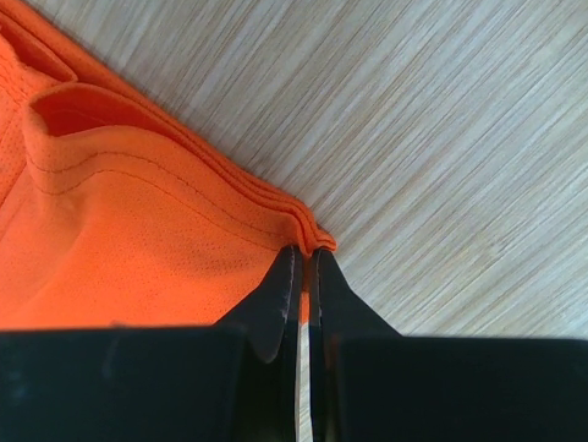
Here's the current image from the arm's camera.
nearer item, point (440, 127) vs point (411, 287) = point (440, 127)
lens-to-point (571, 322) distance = 6 inches
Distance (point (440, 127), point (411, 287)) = 2 inches
